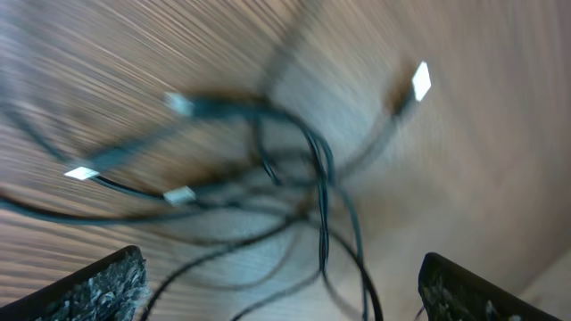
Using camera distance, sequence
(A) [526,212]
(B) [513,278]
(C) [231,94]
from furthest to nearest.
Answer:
1. (B) [513,278]
2. (A) [526,212]
3. (C) [231,94]

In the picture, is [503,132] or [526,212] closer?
[503,132]

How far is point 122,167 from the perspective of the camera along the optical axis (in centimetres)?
14.3

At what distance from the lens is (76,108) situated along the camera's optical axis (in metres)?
0.12

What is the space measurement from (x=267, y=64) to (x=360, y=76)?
6.1cm

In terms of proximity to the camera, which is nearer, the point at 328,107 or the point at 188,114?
the point at 188,114

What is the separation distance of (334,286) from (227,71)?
0.24 meters

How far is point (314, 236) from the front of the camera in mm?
236

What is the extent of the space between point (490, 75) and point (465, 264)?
0.31 m

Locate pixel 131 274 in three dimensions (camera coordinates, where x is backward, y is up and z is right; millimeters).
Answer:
(-89, -35, -48)

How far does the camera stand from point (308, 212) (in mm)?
218

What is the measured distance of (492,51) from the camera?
21.2 centimetres

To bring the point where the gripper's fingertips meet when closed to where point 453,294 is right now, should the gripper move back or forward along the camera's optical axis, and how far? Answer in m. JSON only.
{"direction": "back", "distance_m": 0.017}

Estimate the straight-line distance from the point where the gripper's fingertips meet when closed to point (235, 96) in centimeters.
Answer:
8.9

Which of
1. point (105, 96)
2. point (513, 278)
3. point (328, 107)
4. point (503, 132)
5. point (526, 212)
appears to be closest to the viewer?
point (105, 96)

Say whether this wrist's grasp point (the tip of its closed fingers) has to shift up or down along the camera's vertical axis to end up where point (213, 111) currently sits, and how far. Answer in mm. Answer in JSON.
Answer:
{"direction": "up", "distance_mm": 59}

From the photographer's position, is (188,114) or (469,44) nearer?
(188,114)

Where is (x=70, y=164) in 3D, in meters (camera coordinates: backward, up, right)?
(-0.132, -0.001, -0.100)

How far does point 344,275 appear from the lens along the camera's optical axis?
0.954ft

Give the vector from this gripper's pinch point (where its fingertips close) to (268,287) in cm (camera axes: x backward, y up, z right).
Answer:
(-15.1, -7.4, -1.4)

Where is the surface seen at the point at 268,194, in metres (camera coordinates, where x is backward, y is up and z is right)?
(-0.192, -0.022, -0.012)

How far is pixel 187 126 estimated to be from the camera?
0.478 feet

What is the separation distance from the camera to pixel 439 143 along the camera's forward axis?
0.795 feet

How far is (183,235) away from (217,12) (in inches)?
5.07

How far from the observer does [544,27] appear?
0.22 meters

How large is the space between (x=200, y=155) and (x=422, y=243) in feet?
0.92

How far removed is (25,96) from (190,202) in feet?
0.29
